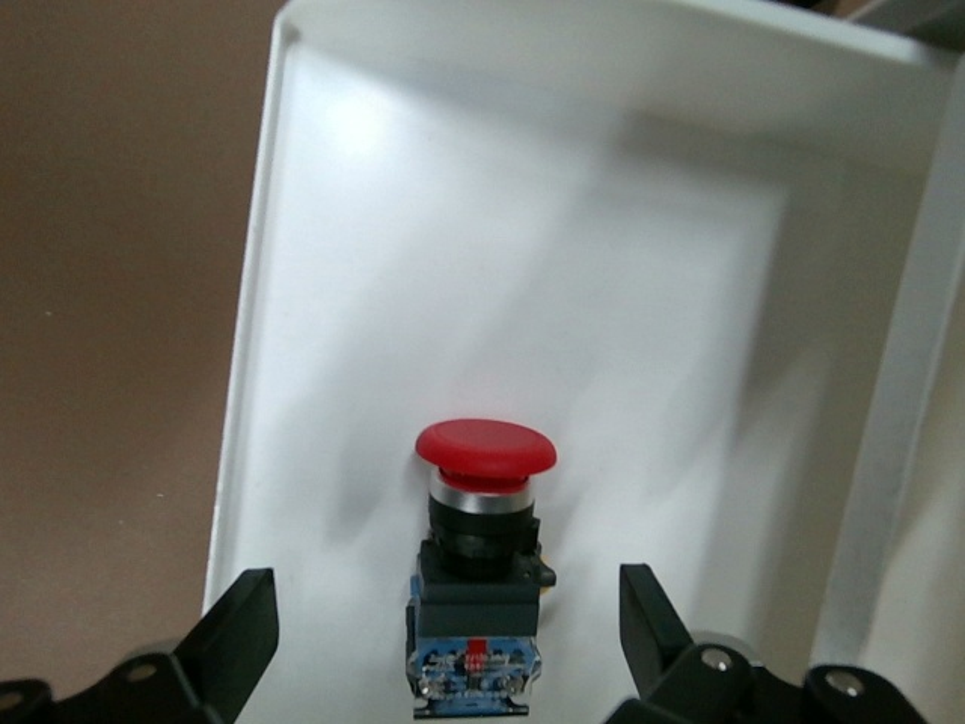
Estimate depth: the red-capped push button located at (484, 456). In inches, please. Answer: 6 in.
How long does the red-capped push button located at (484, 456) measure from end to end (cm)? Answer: 4 cm.
